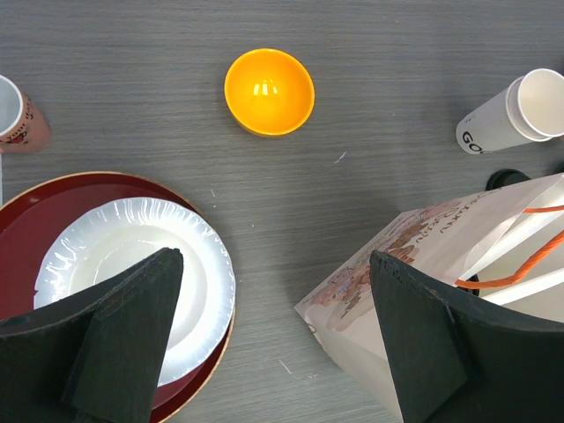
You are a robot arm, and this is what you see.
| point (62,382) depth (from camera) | 6.7 cm |
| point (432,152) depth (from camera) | 52.8 cm |
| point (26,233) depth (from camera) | 40.0 cm |
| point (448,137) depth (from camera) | 53.7 cm |
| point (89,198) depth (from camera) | 41.6 cm |
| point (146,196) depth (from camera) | 42.5 cm |
